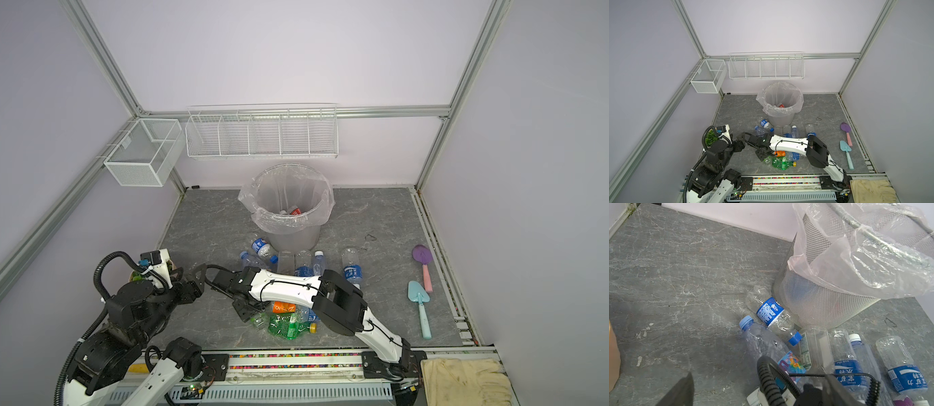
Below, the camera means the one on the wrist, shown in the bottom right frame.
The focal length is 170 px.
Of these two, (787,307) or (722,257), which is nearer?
(787,307)

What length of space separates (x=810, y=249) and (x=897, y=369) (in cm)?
38.0

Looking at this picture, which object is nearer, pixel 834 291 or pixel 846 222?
pixel 846 222

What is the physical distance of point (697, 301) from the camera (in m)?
0.406

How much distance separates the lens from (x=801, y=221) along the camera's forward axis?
29.4 centimetres

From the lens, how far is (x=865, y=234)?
0.810 feet

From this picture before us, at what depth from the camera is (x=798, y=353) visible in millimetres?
423

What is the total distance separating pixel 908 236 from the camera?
399 mm

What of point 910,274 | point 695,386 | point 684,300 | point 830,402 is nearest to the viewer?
point 830,402

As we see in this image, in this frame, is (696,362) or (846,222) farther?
(696,362)

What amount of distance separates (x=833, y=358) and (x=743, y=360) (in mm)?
202

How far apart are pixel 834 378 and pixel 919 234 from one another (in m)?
0.435

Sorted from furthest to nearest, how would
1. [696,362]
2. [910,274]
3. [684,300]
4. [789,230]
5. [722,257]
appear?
1. [789,230]
2. [722,257]
3. [684,300]
4. [696,362]
5. [910,274]

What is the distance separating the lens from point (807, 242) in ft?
1.003

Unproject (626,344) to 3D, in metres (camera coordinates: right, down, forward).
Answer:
(-0.272, 0.070, 0.307)

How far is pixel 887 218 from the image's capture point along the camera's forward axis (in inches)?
16.31

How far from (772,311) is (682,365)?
0.212 metres

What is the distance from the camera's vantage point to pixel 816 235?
0.284m

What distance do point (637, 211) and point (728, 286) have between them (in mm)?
375

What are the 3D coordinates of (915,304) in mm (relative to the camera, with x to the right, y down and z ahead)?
(578, -6, 776)

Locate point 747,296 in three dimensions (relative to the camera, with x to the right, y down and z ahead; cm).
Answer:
(-6.2, -1.9, 43.7)

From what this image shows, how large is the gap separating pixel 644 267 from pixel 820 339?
0.459m

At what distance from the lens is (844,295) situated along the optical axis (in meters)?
0.350
